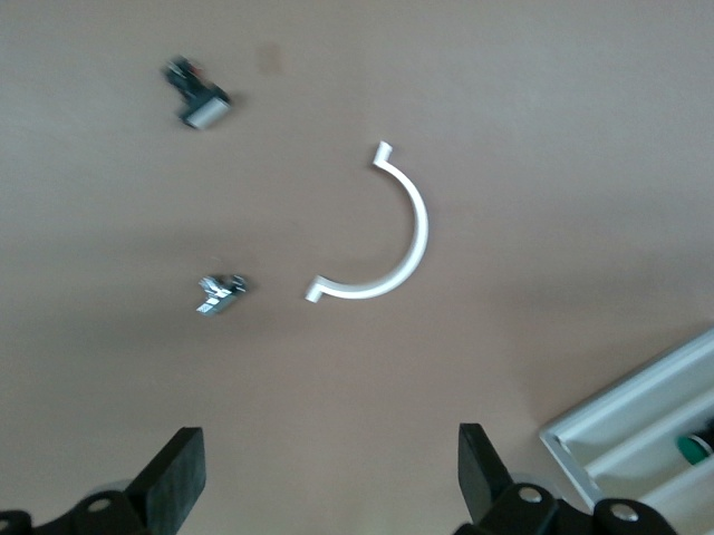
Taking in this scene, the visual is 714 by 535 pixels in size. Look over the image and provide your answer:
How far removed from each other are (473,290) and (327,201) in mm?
203

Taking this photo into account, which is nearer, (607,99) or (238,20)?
(238,20)

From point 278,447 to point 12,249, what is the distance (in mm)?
388

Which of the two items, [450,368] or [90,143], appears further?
[450,368]

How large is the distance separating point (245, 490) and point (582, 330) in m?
0.487

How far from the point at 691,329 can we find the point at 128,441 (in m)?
0.733

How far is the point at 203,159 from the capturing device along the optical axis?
464 mm

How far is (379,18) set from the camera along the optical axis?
0.438 metres

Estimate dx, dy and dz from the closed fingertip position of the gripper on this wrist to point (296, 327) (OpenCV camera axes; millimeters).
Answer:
(-67, 3, 355)

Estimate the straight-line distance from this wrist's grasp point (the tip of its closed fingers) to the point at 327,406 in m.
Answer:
0.401

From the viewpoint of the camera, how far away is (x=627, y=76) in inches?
18.31

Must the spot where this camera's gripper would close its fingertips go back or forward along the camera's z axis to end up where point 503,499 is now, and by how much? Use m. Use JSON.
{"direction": "back", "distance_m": 0.061}

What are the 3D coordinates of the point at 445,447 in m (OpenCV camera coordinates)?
(0.114, 0.234, 0.574)

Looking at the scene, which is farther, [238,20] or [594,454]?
[594,454]

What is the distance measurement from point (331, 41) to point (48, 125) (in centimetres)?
30.8

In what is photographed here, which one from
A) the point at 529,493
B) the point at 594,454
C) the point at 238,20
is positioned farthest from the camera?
the point at 594,454

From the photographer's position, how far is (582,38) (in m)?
0.453

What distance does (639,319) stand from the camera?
54.1 cm

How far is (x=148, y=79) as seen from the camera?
17.36 inches

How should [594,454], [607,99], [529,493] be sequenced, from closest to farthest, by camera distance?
[529,493] < [607,99] < [594,454]

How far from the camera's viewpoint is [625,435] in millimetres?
553

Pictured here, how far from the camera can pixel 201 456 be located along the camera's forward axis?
149 mm

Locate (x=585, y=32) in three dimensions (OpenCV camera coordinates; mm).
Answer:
(237, -253, 452)

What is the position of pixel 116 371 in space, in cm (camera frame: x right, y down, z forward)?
(-29.6, 12.1, 52.2)

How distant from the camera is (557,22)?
448 millimetres

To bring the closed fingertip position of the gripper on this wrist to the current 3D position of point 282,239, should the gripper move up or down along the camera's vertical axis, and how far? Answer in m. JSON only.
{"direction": "up", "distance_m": 0.100}

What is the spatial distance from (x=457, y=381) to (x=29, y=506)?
58.0cm
